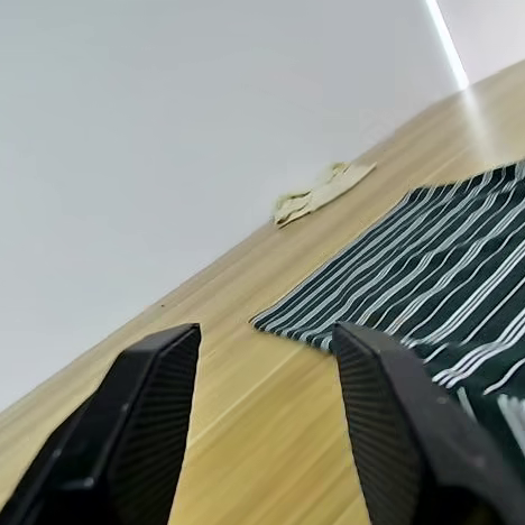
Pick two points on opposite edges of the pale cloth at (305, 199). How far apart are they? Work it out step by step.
True size ~ 19.8 cm
Opposite edges: (274, 219), (359, 165)
Size in pixels = sqrt((359 - 274)**2 + (219 - 165)**2) = 101 px
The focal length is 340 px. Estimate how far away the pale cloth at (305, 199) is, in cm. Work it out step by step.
Depth = focal length * true size / size in pixels = 340 * 19.8 / 101 = 66.7 cm
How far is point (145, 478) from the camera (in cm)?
6.2
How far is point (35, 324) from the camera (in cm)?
59.6
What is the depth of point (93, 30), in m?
0.548
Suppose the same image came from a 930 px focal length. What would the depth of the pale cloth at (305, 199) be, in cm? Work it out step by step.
Depth = focal length * true size / size in pixels = 930 * 19.8 / 101 = 182.3 cm
